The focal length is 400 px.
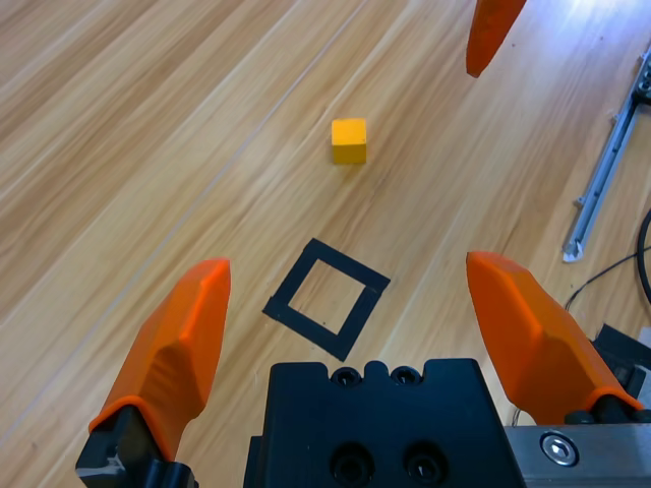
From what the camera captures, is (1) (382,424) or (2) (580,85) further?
(2) (580,85)

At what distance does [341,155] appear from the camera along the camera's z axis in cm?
48.6

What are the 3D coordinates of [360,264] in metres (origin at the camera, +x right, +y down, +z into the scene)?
(0.040, 0.020, 0.444)

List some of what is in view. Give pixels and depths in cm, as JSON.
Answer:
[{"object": "yellow cube", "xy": [349, 141], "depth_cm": 46.9}]

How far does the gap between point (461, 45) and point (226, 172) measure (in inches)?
14.94

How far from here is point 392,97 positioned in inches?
21.26

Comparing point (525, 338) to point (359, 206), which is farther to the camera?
point (359, 206)

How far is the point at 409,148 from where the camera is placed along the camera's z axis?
0.50 metres

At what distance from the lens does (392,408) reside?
2.85 inches

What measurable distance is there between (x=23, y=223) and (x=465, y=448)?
0.61 m

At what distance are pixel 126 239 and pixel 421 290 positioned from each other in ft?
1.17

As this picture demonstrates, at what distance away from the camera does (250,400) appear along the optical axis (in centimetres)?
39.7

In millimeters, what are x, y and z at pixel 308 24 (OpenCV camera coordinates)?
(-25, -346, 618)

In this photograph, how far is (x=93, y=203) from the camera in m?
0.52

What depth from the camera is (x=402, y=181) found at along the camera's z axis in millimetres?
484

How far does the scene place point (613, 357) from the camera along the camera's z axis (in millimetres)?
378

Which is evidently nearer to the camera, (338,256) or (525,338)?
(525,338)

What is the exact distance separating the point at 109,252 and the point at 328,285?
271mm
